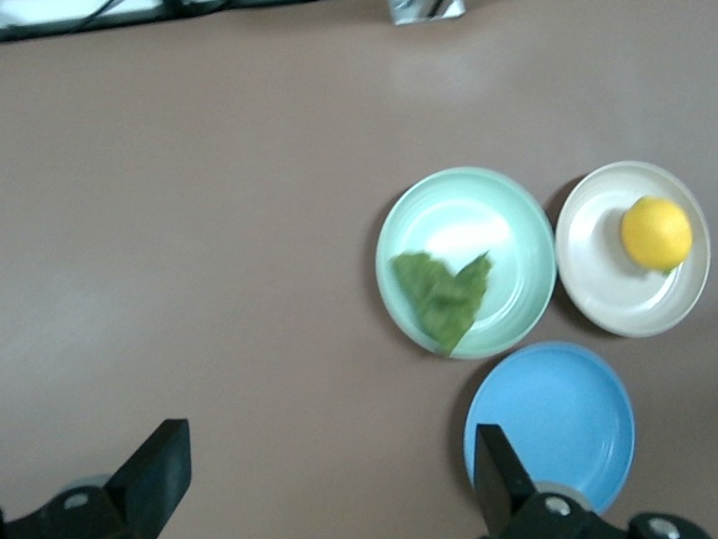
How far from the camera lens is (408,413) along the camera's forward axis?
527 millimetres

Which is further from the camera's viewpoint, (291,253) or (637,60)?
(637,60)

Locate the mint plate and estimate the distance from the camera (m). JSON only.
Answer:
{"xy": [510, 227], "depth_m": 0.545}

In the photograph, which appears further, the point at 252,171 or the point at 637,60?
the point at 637,60

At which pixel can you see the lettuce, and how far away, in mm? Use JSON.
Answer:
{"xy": [441, 296], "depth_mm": 505}

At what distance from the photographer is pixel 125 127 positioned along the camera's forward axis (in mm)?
496

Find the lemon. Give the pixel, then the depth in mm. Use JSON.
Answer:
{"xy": [656, 232], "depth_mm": 527}

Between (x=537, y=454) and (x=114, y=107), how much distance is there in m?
0.583

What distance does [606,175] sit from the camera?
567mm

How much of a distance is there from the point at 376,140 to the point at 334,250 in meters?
0.132

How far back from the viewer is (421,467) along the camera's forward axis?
20.71 inches

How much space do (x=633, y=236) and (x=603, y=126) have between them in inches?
5.68

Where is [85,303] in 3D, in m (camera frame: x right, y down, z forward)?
(-0.272, 0.034, 0.481)

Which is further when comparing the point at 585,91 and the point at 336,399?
the point at 585,91

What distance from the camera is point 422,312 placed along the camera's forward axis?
0.501 meters

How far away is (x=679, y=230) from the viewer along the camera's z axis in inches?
20.62

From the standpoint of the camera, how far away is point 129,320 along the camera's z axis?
48.7 centimetres

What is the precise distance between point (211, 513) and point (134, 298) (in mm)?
231

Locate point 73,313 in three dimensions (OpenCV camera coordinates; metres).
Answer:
(-0.283, 0.044, 0.479)

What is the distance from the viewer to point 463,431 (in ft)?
1.756
